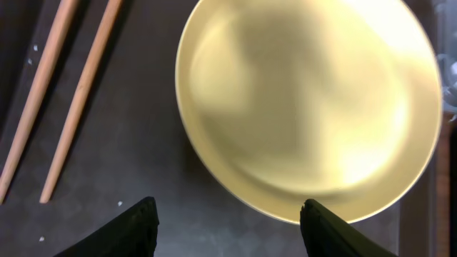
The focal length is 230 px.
how far is the hand from the round yellow plate at (308, 88) at the finger tips
(in centimetres)
=> Distance from the claw tips to the round yellow plate at (308, 88) is estimated at 11.3 cm.
